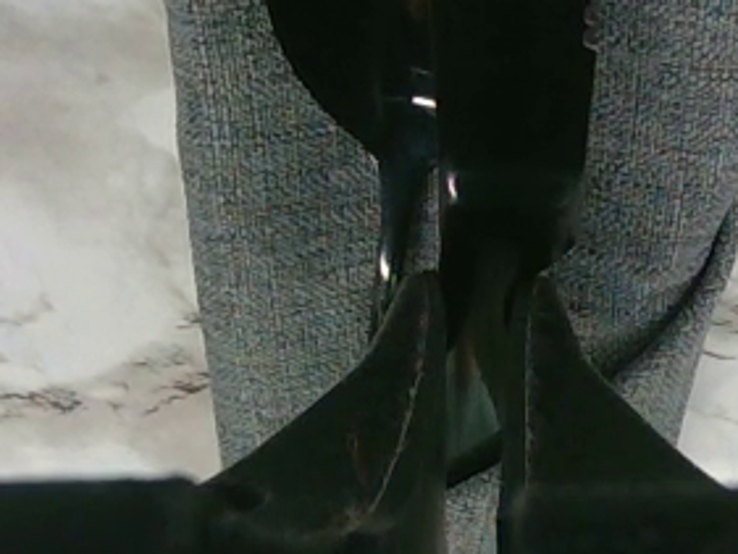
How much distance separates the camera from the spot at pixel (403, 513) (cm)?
7.4 cm
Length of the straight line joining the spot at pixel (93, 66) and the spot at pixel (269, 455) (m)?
0.109 m
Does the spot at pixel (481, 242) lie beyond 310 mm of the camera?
no
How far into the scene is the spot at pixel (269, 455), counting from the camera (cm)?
8.9 cm
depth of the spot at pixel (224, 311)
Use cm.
17.2 cm
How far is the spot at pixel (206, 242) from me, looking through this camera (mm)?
165 mm
